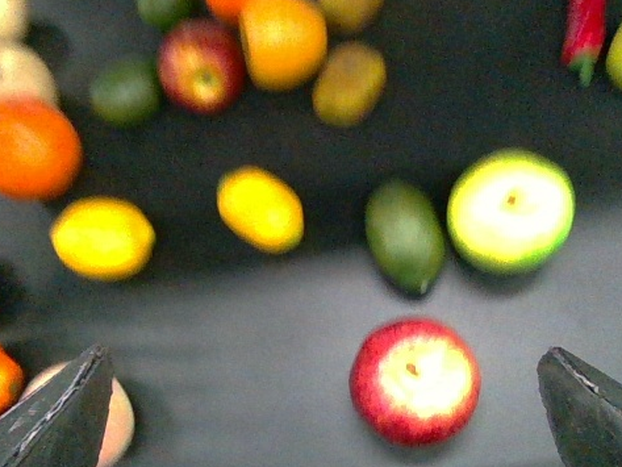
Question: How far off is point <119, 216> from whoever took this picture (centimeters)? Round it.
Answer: Looks like 43 centimeters.

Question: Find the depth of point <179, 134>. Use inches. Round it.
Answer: 20 inches, roughly.

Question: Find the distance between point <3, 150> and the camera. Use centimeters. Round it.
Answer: Estimated at 44 centimeters.

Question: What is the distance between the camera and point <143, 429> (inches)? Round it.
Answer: Its depth is about 16 inches.

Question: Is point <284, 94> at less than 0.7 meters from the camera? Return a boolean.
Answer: true

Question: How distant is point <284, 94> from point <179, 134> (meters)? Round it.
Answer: 0.11 meters

